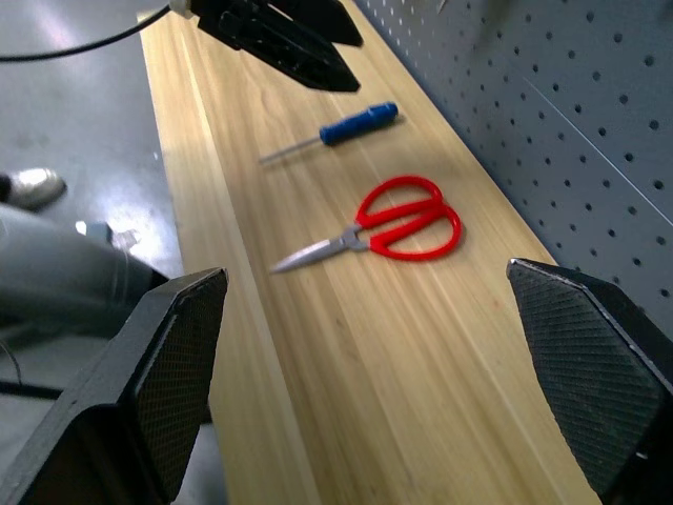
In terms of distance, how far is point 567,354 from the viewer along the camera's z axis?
79 millimetres

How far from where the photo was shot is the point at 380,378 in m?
0.288

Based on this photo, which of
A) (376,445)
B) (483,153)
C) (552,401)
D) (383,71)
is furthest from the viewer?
(383,71)

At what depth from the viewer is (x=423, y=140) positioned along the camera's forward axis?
0.423 meters

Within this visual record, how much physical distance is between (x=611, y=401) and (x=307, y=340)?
0.249m

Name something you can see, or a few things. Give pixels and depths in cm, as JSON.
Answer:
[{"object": "red-handled scissors", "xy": [393, 223], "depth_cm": 36.5}, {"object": "blue-handled screwdriver", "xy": [339, 130], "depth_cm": 42.0}]

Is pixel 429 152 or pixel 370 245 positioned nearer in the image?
pixel 370 245

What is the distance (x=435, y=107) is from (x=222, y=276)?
16.25 inches

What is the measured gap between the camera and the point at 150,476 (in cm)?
6.4

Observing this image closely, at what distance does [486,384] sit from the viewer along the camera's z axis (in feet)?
0.931

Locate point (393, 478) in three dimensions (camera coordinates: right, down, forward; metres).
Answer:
(0.040, 0.142, 0.253)

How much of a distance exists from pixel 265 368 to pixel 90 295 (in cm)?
21.7

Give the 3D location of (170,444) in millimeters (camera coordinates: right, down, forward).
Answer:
(-27, 33, 68)

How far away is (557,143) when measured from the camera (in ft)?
1.042

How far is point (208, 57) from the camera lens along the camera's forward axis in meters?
0.522

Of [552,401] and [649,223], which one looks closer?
[552,401]

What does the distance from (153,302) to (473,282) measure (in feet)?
0.964

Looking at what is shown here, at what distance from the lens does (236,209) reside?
0.376 meters
